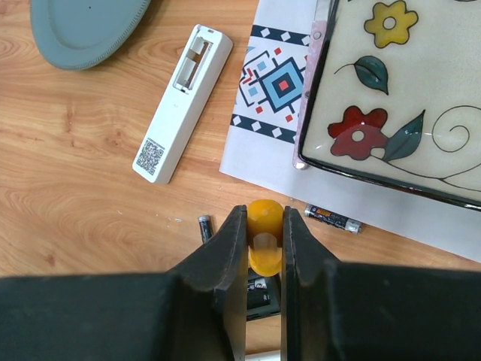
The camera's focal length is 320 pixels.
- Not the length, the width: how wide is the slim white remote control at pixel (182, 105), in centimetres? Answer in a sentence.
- A grasp on the slim white remote control at pixel (182, 105) requires a jaw opening of about 4.0cm.
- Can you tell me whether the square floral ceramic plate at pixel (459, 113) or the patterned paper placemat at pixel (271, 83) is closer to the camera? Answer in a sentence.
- In this photo, of the square floral ceramic plate at pixel (459, 113) and the patterned paper placemat at pixel (271, 83), the one closer to the camera is the square floral ceramic plate.
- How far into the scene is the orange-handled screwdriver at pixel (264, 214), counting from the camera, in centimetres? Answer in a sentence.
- The estimated depth of the orange-handled screwdriver at pixel (264, 214) from the camera is 12.8cm.
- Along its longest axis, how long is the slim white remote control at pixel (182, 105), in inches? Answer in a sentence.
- Based on the photo, the length of the slim white remote control at pixel (182, 105) is estimated at 5.8in.
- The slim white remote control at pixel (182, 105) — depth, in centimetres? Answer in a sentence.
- From where the picture was taken, the slim white remote control at pixel (182, 105) is about 28.9cm away.
